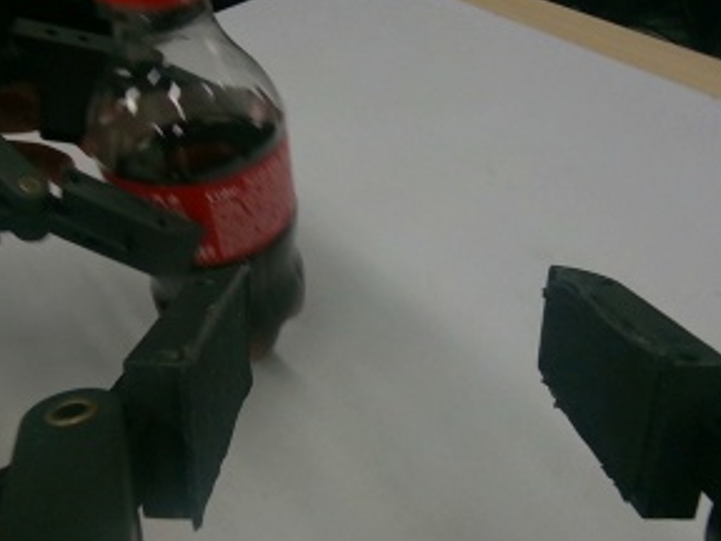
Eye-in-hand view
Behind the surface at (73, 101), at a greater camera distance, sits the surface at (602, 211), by thirteen centimetres.
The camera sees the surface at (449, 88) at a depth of forty-two centimetres.
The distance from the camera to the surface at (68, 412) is seven centimetres.
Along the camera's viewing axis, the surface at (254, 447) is twenty-three centimetres out.
